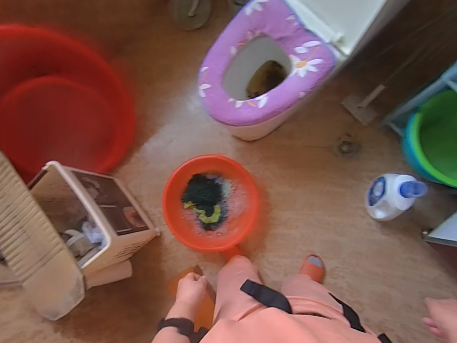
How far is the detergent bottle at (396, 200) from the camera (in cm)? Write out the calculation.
Edge pixels: (367, 192), (426, 192)
True span ~ 23.3 cm
Span in the image = 426 - 367 = 59 px
Focal length ~ 260 px
Depth = focal length * true span / span in the image = 260 * 23.3 / 59 = 102.7 cm
